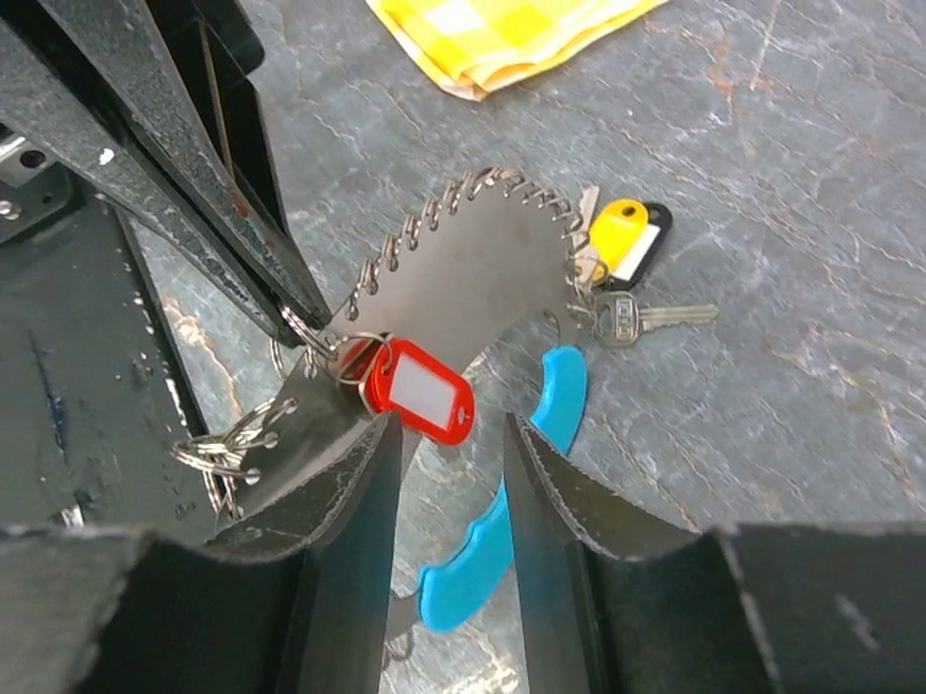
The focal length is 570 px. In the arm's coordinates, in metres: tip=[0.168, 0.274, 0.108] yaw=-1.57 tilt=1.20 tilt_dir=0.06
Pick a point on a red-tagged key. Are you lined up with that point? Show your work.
Red-tagged key: pixel (407, 382)
Spot straight below the gripper: (464, 439)
Error right in the picture ≈ -0.012 m
Error up in the picture ≈ 0.012 m
Picture right, in the arm's axes = (cos(yaw), sin(yaw)) = (cos(-1.57), sin(-1.57)) = (0.001, -1.000)
Picture up, in the arm's axes = (-sin(yaw), cos(yaw)) = (1.000, 0.001)
Move = error right · picture right + error up · picture up = -0.012 · (0.001, -1.000) + 0.012 · (1.000, 0.001) = (0.012, 0.012) m
Goal = tip + move = (0.168, 0.274) + (0.012, 0.012) = (0.180, 0.286) m
Distance to move = √(0.012² + 0.012²) = 0.017 m
Lined up (within 0.02 m)? 0.017 < 0.02, so yes
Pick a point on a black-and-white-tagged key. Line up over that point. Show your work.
Black-and-white-tagged key: pixel (622, 321)
Spot straight below the gripper: (464, 439)
Error right in the picture ≈ 0.059 m
Error up in the picture ≈ 0.060 m
Picture right, in the arm's axes = (cos(yaw), sin(yaw)) = (cos(-1.57), sin(-1.57)) = (0.001, -1.000)
Picture up, in the arm's axes = (-sin(yaw), cos(yaw)) = (1.000, 0.001)
Move = error right · picture right + error up · picture up = 0.059 · (0.001, -1.000) + 0.060 · (1.000, 0.001) = (0.060, -0.059) m
Goal = tip + move = (0.168, 0.274) + (0.060, -0.059) = (0.228, 0.215) m
Distance to move = √(0.060² + (-0.059)²) = 0.084 m
Already lined up (within 0.02 m)? 0.084 ≥ 0.02, so no
